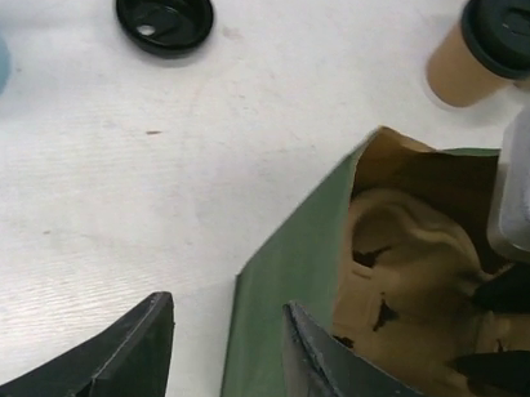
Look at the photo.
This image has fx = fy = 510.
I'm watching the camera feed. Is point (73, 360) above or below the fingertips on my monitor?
Below.

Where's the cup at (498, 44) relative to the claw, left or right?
Right.

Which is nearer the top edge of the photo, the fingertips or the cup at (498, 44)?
The cup at (498, 44).

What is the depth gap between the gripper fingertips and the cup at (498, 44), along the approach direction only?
Approximately 31.7 centimetres.

